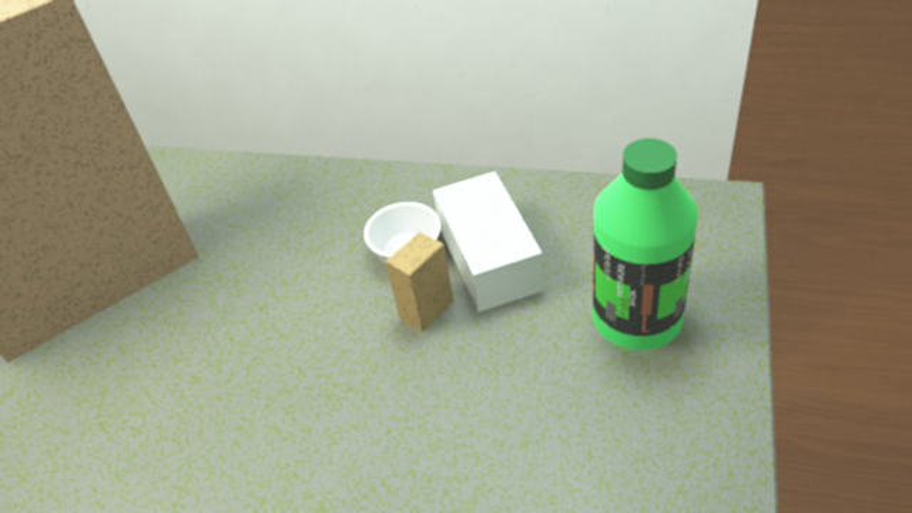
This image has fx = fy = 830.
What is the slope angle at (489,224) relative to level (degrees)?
About 0°
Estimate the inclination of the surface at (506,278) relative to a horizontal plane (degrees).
About 90°
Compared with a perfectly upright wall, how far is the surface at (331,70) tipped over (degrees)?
About 0°
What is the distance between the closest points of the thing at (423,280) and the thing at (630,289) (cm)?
About 9.8 centimetres
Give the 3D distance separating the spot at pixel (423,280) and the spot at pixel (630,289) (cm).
About 13.6 centimetres
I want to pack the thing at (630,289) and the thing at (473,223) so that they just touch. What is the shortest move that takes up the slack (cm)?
About 3.7 centimetres
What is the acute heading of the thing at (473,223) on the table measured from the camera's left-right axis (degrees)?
About 72°
